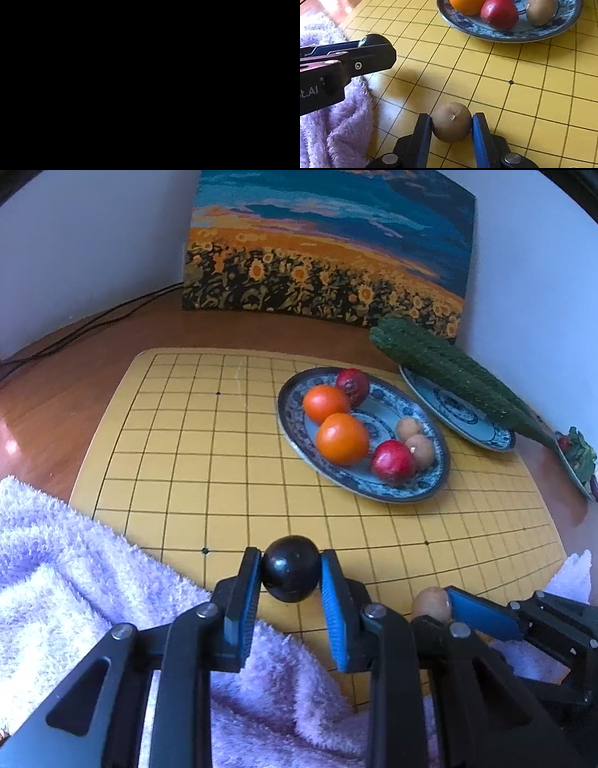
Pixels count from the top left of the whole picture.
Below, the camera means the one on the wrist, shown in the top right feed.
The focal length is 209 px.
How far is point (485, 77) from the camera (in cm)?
15.5
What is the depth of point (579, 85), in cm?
13.3
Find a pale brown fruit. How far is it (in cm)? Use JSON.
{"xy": [542, 6], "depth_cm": 15.4}
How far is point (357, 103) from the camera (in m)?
0.152
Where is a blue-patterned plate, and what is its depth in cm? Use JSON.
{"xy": [568, 14], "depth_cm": 16.6}
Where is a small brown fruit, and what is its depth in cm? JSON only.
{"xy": [451, 122], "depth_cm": 11.2}
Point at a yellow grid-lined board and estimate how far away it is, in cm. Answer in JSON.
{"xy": [571, 82], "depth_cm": 13.6}
